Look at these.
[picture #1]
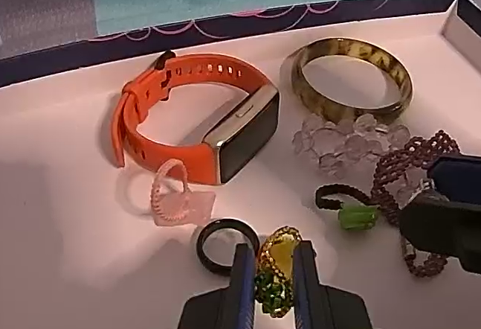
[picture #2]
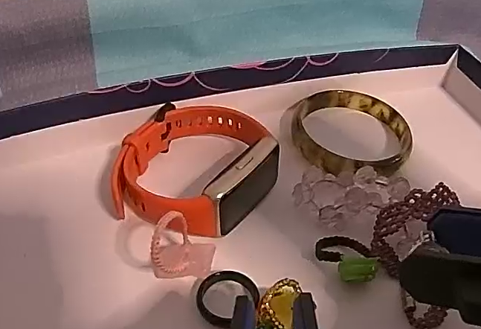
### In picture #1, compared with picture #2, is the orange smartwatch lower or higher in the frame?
higher

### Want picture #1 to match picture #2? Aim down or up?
up

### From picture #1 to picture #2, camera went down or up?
up

